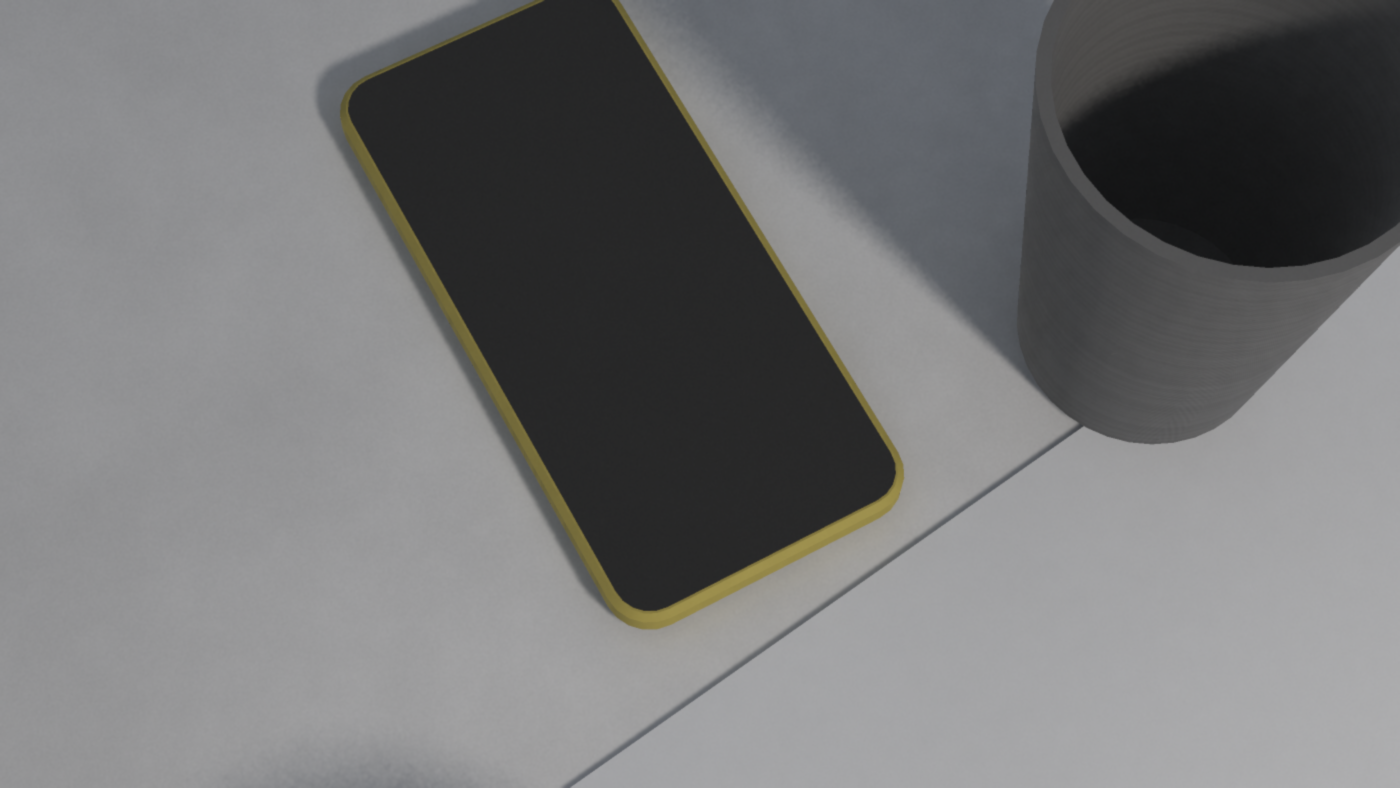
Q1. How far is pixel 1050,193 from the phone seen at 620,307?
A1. approx. 4.7 inches

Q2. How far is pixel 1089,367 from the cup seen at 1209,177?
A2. approx. 2.4 inches

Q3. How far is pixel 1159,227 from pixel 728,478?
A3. approx. 4.7 inches

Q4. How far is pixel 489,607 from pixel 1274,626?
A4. approx. 6.7 inches

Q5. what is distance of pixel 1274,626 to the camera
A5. approx. 22.6 inches

